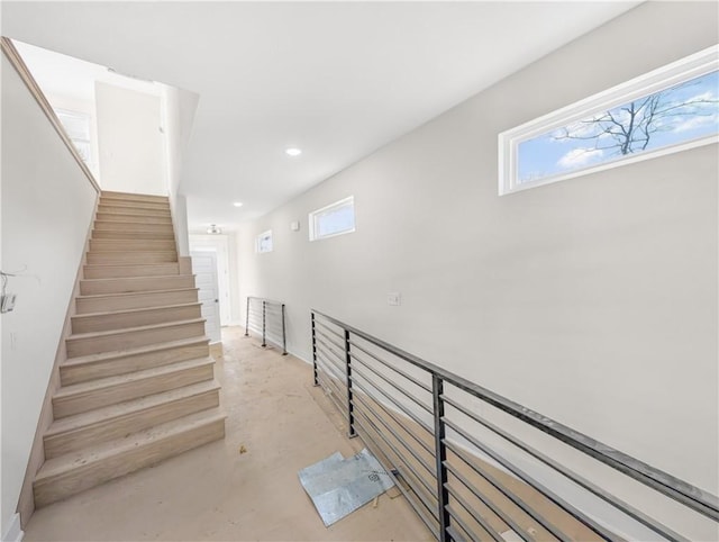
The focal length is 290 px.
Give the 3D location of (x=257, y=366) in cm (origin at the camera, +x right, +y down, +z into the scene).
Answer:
(-145, 136, 407)

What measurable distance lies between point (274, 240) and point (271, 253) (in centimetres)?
32

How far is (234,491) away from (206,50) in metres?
2.45

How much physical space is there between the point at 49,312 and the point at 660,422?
3.52 m

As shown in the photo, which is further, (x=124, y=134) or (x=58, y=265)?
(x=124, y=134)

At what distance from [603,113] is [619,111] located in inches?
2.3

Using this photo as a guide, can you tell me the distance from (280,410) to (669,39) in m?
3.41

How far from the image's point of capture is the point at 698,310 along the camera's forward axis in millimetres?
1136

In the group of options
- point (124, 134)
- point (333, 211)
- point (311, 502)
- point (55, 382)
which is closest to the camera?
point (311, 502)

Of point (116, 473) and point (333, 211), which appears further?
point (333, 211)

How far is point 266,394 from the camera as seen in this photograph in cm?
310

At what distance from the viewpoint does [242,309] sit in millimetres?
7242

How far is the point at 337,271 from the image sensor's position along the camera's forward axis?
133 inches

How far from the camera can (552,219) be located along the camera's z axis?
1.51m

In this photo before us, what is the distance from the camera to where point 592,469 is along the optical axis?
1465 mm

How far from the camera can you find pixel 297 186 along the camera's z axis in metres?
3.67

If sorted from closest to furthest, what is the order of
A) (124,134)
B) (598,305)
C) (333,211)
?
(598,305) < (333,211) < (124,134)

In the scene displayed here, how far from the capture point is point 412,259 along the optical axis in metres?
2.35

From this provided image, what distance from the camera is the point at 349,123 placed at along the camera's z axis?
2113 mm

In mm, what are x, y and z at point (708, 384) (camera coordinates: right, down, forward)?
(1388, 449, 1136)

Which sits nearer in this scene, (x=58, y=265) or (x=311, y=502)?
(x=311, y=502)

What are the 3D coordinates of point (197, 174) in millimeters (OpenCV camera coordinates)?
(-1761, -1042, 3096)

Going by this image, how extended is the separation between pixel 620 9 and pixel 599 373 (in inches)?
64.5
